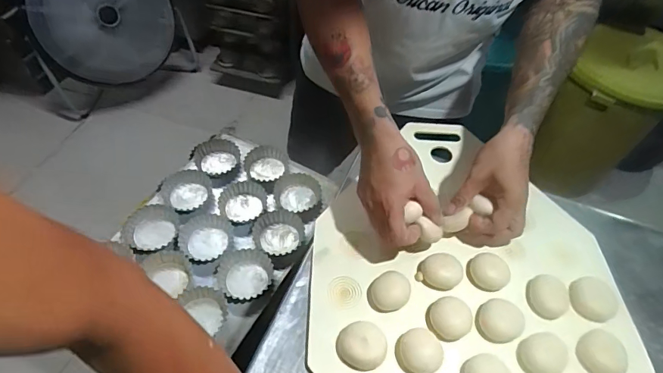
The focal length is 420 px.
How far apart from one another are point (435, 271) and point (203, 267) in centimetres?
43.7

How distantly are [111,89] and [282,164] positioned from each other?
117.2 centimetres

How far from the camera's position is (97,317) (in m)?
0.270

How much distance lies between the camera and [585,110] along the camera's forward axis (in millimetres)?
1355

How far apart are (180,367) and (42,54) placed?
5.735ft

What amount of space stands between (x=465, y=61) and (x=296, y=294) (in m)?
0.500

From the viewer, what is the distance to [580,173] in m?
1.477

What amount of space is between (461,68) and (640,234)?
14.85 inches

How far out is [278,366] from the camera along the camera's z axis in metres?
0.474

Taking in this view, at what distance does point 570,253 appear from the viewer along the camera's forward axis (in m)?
0.561

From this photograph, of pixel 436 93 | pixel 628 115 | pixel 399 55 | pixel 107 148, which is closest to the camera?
pixel 399 55

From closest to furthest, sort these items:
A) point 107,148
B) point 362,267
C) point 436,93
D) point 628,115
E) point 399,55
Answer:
point 362,267 → point 399,55 → point 436,93 → point 628,115 → point 107,148

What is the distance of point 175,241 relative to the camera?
79.1 centimetres

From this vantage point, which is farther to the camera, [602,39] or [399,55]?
[602,39]

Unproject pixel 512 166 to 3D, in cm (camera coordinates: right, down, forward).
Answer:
(22.9, -2.5, 53.5)

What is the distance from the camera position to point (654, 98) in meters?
1.230

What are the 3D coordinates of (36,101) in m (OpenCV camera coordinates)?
(-1.203, -0.348, 1.718)

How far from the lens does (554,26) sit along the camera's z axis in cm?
57.6

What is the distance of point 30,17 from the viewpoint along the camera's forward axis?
154.0 cm

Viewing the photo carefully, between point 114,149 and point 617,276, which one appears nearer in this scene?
point 617,276

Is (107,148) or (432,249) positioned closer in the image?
(432,249)

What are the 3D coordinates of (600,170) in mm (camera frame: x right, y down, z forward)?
(937, -54, 1466)

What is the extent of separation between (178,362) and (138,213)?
56.7cm
